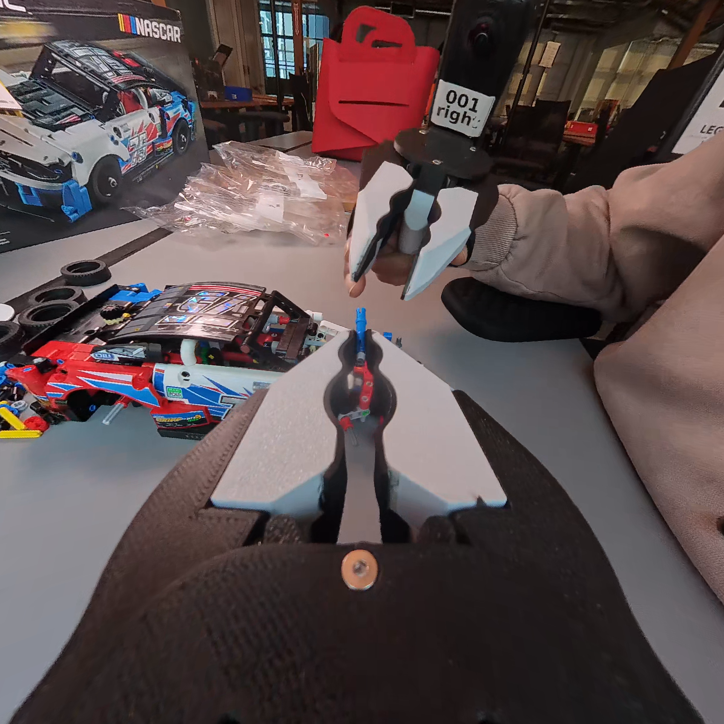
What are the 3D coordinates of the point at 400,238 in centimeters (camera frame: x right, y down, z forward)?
(3.1, -10.1, 24.9)

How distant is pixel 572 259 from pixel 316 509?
344mm

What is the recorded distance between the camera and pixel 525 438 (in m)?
0.237

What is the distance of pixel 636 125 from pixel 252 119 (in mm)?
1379

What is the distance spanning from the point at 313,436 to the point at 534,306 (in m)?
0.351

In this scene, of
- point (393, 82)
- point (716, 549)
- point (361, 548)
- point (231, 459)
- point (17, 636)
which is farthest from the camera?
point (393, 82)

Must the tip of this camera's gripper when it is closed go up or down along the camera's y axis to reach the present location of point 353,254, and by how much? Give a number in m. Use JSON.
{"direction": "up", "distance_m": 0.045}

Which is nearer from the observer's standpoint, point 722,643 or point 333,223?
point 722,643

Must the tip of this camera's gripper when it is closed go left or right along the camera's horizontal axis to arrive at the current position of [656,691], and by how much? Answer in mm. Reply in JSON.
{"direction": "right", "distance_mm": 40}

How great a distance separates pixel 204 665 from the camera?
41 mm

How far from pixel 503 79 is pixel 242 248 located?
0.383 m

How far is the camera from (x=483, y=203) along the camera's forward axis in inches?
7.83

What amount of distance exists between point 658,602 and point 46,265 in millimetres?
635

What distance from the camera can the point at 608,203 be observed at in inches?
12.26

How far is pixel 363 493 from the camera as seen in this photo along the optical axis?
7.63 inches

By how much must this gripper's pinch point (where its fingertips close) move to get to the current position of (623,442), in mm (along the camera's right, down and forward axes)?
(204, 77, 85)

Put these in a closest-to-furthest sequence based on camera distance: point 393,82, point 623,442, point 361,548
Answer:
point 361,548, point 623,442, point 393,82

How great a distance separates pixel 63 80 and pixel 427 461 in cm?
61.9

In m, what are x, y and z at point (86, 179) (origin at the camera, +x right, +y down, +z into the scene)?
(-0.391, -0.259, 0.431)

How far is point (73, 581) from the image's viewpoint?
148mm

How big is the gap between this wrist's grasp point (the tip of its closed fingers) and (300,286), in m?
0.263

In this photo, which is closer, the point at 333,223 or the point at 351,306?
the point at 351,306

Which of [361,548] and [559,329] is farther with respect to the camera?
[559,329]

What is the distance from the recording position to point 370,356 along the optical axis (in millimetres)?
123

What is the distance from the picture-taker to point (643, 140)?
834 mm

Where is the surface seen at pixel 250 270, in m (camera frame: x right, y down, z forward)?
(-0.152, -0.125, 0.412)

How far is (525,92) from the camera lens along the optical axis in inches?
195.12
